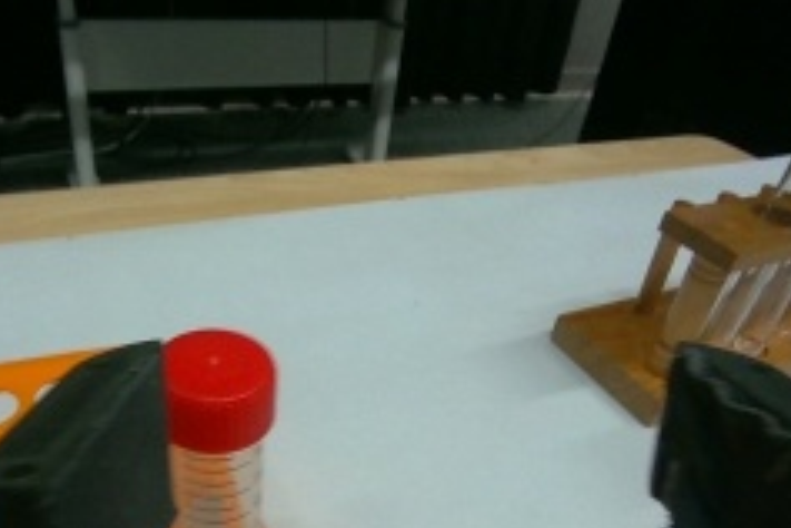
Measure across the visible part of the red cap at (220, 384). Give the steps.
Physical size ≈ 2.1 cm
Endpoints: (220, 332), (220, 452)
Size in the image = 452 − 332 = 120 px
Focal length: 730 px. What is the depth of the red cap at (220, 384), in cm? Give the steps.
Distance from the camera = focal length × physical size ÷ size in the image = 730 × 2.1 ÷ 120 = 12.8 cm
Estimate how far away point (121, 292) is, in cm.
34.4
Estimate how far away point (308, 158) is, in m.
2.017
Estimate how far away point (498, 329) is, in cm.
35.6
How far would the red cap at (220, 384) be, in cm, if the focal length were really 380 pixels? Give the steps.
Distance from the camera = focal length × physical size ÷ size in the image = 380 × 2.1 ÷ 120 = 6.7 cm
